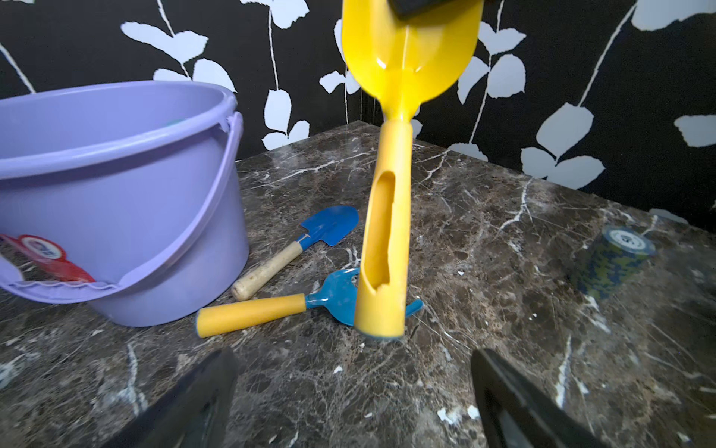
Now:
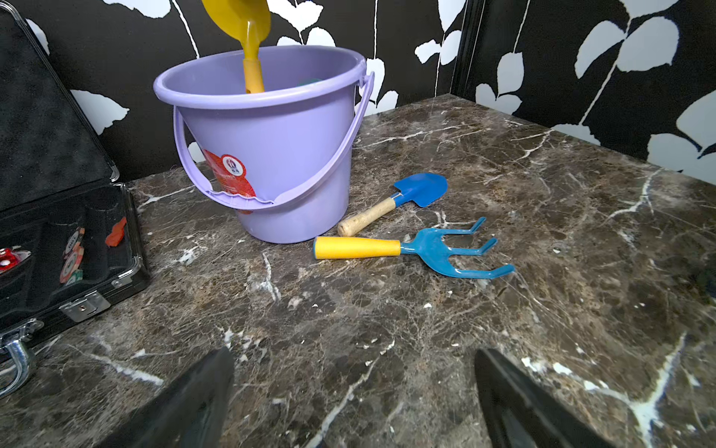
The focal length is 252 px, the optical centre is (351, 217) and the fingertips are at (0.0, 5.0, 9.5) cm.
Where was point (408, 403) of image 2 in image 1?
out of view
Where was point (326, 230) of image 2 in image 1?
[219, 293]
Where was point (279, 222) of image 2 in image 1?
[147, 300]
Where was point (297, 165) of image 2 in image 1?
[150, 230]
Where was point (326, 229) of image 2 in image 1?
[219, 293]
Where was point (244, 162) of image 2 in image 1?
[58, 241]
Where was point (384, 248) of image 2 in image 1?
[286, 306]
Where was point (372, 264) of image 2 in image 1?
[275, 328]
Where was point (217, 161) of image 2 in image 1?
[18, 243]
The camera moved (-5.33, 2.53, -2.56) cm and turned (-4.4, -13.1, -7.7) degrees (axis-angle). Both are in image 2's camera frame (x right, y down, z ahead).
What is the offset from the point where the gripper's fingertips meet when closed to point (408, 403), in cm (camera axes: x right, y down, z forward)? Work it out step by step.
Same point in image 1: out of view, so can't triangulate
Depth ≈ 19.6 cm
Right of the camera ≈ 4.4 cm
Down from the camera ≈ 13.6 cm
From the fingertips = (right, down, depth) - fingertips = (4.4, 13.6, 19.6) - (0.0, 5.0, 9.5) = (4.4, 8.6, 10.1) cm
Would closing now pinch that exact spot? no
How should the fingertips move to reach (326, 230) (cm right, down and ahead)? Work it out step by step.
Same point in image 1: (219, 293)
Lens distortion: small
With the camera's turn undone = (219, 293) rotated by (4.4, 13.1, 7.7) degrees = (280, 254)
Shift in x = 280 - 326 = -46 px
Pixels from centre = 280 - 351 = -71 px
Depth = (focal length × move right - pixels from centre × move ahead) / shift = (252 × (-5.33) - (-71) × (-2.56)) / (-46) = (-1343.16 - 181.76) / (-46) = -1524.92 / (-46) = 33.2 cm
Right of the camera ≈ -3.4 cm
Down from the camera ≈ 1.6 cm
From the fingertips = (right, down, depth) - fingertips = (-3.4, 1.6, 33.2) - (0.0, 5.0, 9.5) = (-3.4, -3.4, 23.7) cm
Would closing now pinch that exact spot? no
